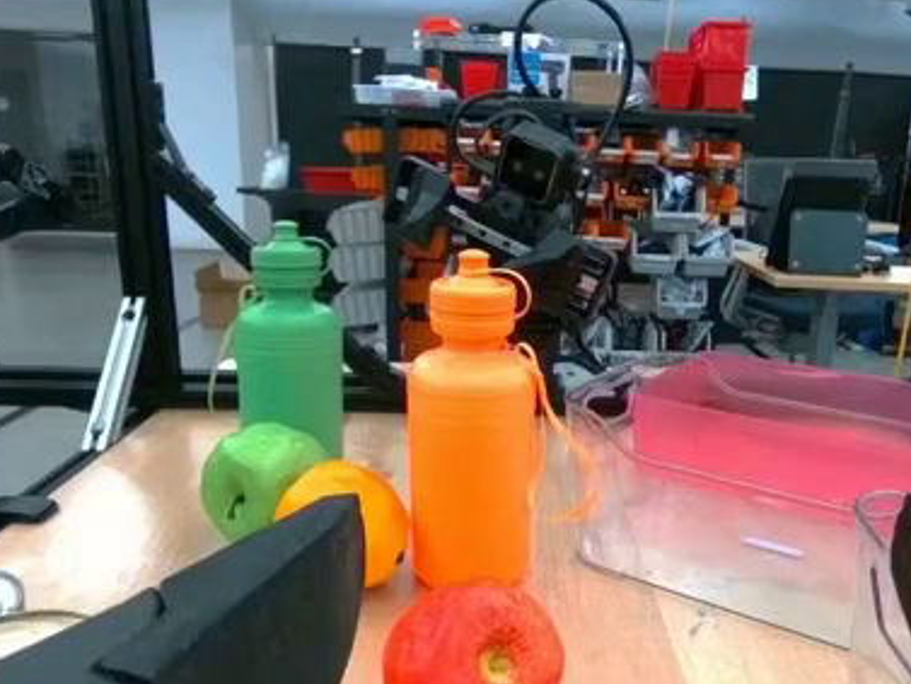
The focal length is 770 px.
Which way the green bottle at <286, 327> moves to reach the orange bottle at <474, 443>, left or right in the image: right.
For the green bottle at <286, 327> versus the red apple at <474, 646> in the camera frame, the vertical direction is up.
Which way the green bottle at <286, 327> moves to reach the red apple at <474, 646>, left or right in the image: right.
